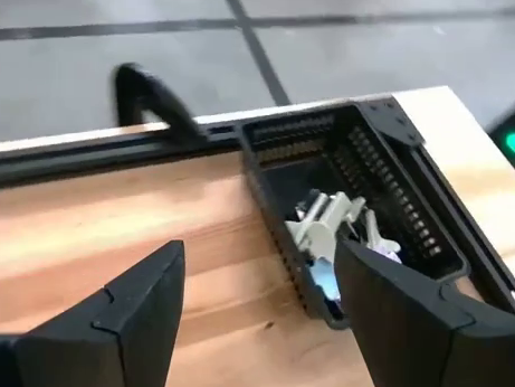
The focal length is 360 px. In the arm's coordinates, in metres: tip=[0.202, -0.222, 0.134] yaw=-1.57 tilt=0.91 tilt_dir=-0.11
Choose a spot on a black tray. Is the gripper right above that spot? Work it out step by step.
Black tray: at (358, 203)
Where the gripper would land: (212, 339)
Offset right in the image ~ 0.104 m
Offset up in the image ~ 0.094 m
Image right, in the arm's axes = (cos(yaw), sin(yaw)) = (cos(-1.57), sin(-1.57)) = (0.001, -1.000)
Image up, in the arm's axes = (-sin(yaw), cos(yaw)) = (1.000, 0.001)
Move = offset right * image right + offset up * image up = 0.104 * (0.001, -1.000) + 0.094 * (1.000, 0.001) = (0.094, -0.104) m
Goal = tip + move = (0.202, -0.222) + (0.094, -0.104) = (0.296, -0.326) m
Distance to move = sqrt(0.094**2 + (-0.104)**2) = 0.140 m
Lined up (within 0.02 m)? 0.140 >= 0.02, so no
